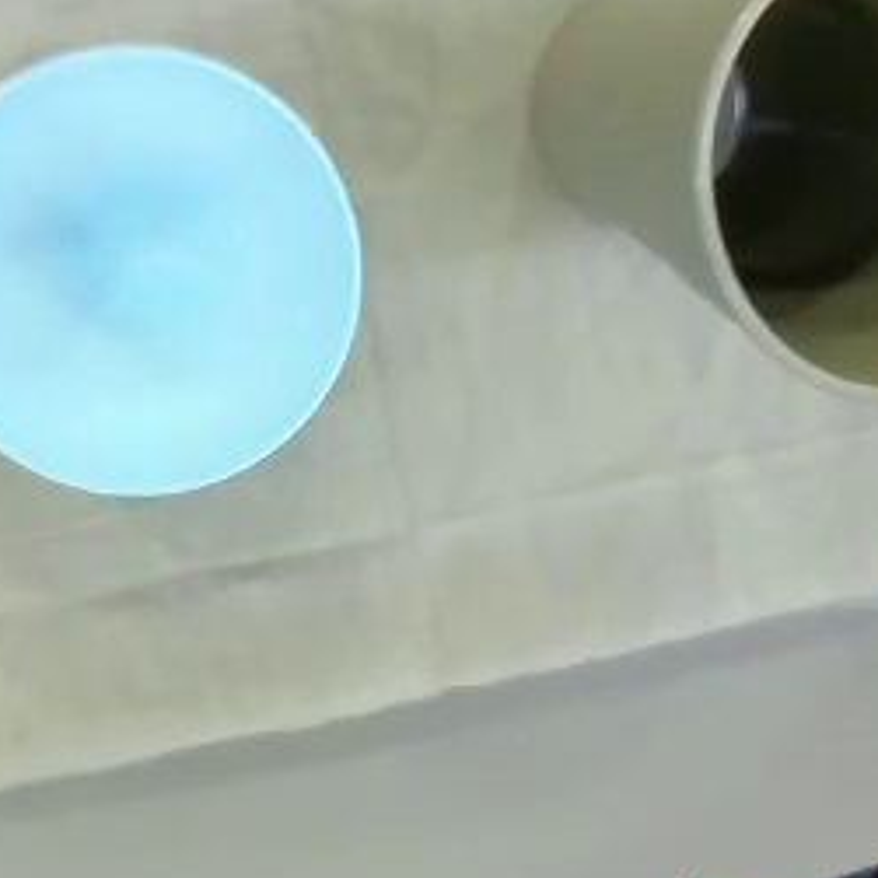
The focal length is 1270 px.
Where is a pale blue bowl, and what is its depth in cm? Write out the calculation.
Pixel: (131, 229)
Edge pixels: (132, 47), (132, 494)
Apparent size = 494 - 47 = 447 px
Real size ~ 11.4 cm
Depth = focal length * real size / apparent size = 1270 * 11.4 / 447 = 32.4 cm
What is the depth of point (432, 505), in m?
0.389
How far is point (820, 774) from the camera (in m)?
0.458
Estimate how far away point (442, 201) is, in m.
0.358
